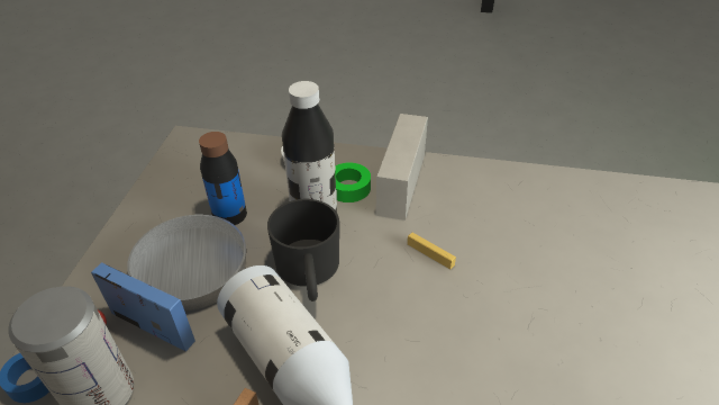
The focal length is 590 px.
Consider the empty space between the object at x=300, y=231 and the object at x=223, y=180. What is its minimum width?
2.7 inches
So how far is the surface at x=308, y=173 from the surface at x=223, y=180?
4.0 inches
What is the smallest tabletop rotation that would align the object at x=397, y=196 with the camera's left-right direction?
76 deg
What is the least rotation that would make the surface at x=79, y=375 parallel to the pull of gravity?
0 deg
